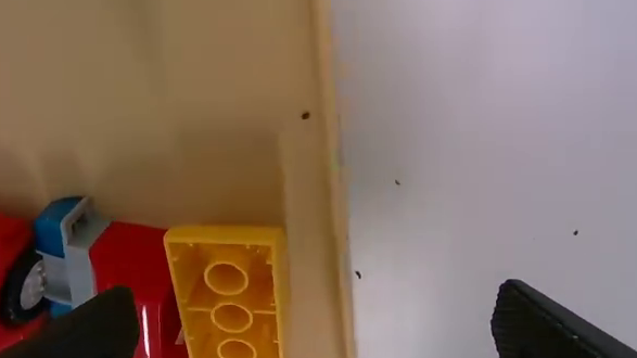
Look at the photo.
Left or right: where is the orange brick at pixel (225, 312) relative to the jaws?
Left
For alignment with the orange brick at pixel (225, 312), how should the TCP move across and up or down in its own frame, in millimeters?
29 mm to the left and 34 mm down
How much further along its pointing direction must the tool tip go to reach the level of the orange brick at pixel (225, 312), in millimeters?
30 mm
